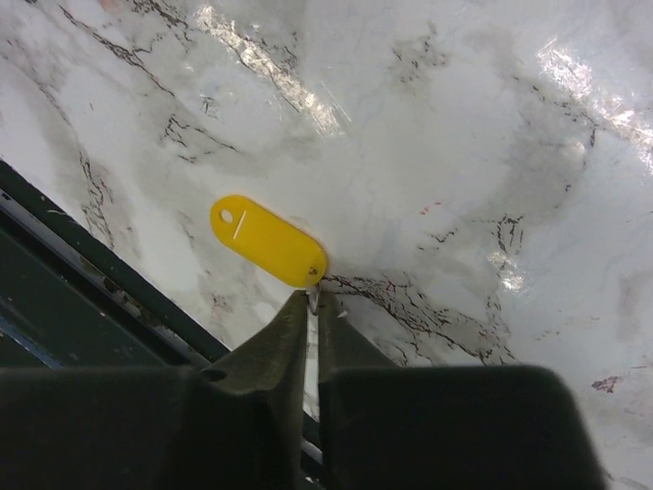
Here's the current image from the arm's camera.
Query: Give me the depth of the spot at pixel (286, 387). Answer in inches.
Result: Around 3.0 in
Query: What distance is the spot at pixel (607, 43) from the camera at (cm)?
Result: Around 10.2 cm
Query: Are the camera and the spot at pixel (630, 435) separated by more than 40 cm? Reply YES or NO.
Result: NO
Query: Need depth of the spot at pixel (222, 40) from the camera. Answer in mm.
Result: Around 127 mm
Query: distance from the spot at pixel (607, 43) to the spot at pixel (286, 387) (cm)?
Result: Around 11.5 cm
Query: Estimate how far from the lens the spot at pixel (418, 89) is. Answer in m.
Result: Around 0.118 m
